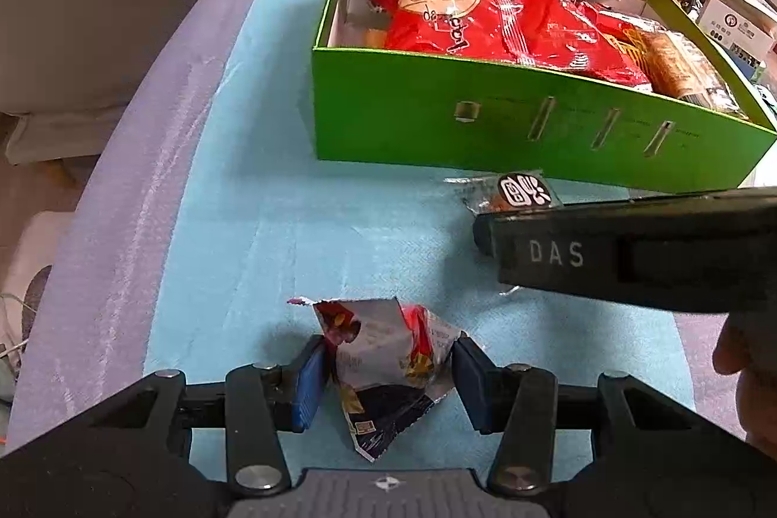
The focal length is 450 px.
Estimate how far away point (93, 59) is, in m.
0.495
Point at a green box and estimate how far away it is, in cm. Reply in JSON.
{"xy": [382, 107], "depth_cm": 19.8}
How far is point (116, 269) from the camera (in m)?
0.183
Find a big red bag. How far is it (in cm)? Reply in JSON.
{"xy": [477, 5], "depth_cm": 20.0}
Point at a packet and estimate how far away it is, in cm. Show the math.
Position in the image: (388, 348)
Endpoints: (334, 379), (451, 326)
Apparent size = sqrt((451 - 334)**2 + (379 - 326)**2) = 128 px
Actual size ~ 4.2 cm
Depth = focal length * actual size / apparent size = 450 * 4.2 / 128 = 14.8 cm
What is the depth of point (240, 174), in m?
0.220
